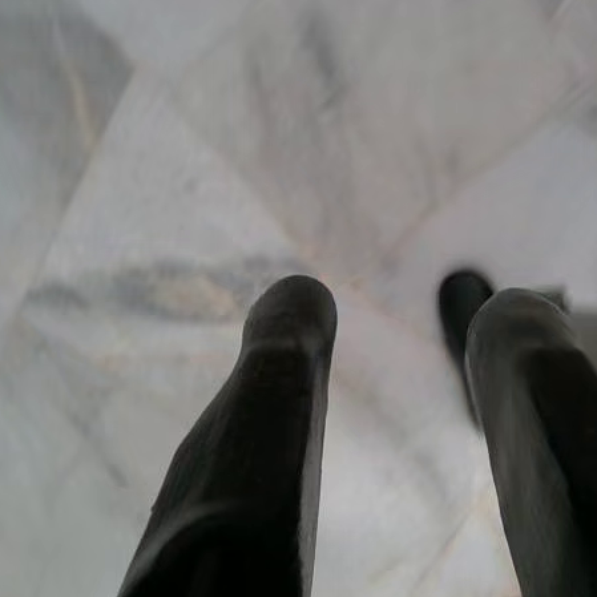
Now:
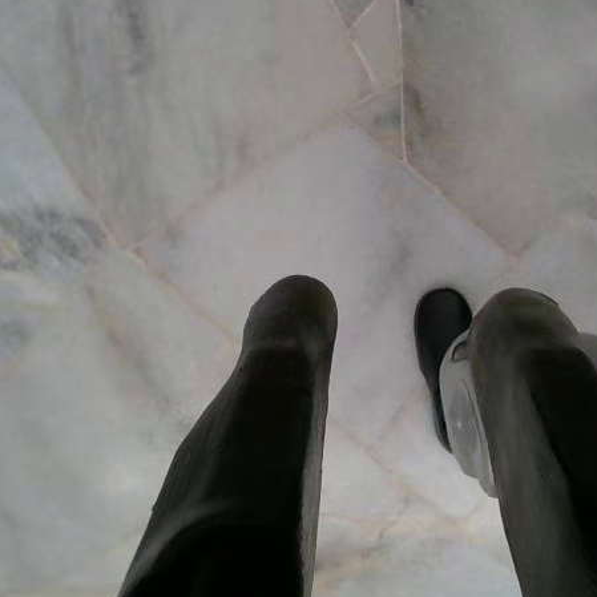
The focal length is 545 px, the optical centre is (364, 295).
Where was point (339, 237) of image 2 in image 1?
[566, 240]
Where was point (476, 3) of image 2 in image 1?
out of view
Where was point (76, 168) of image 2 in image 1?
[280, 212]
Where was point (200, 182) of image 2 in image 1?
[411, 207]
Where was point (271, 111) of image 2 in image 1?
[478, 121]
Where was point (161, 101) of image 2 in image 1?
[360, 131]
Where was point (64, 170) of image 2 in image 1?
[268, 216]
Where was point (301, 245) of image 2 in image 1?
[526, 255]
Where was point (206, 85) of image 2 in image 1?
[405, 107]
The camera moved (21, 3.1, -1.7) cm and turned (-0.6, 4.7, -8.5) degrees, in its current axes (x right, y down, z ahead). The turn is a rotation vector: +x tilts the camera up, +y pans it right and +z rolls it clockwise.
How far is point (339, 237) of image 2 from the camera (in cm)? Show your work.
Match in image 1: (566, 240)
Lens distortion: small
With the camera's turn undone = (566, 240) rotated by (0.6, -4.7, 8.5) degrees = (523, 262)
Disparity in x = 523 - 339 = 184 px
Pixels from centre = 523 - 364 = 159 px
Depth = (focal length * move right - pixels from centre * move ahead) / disparity = (545 * 21 - 159 * (-1.7)) / 184 = (11445 - (-270.3)) / 184 = 11715.3 / 184 = 63.7 cm
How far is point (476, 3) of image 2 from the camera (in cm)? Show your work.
Match in image 1: out of view, so can't triangulate
Depth by eye ~ 59.9 cm
